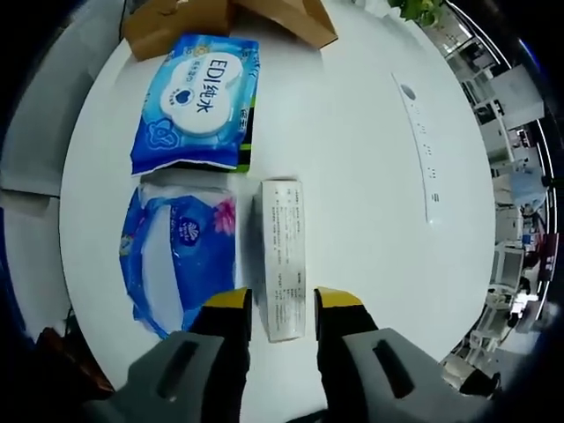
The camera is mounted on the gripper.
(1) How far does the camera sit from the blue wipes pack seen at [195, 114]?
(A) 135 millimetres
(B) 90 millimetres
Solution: A
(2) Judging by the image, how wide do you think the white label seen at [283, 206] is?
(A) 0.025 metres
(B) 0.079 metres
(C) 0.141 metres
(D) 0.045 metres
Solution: A
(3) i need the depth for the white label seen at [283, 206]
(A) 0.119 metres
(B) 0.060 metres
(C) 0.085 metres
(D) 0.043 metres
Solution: A
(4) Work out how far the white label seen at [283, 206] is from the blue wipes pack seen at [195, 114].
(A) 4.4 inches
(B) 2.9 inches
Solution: A
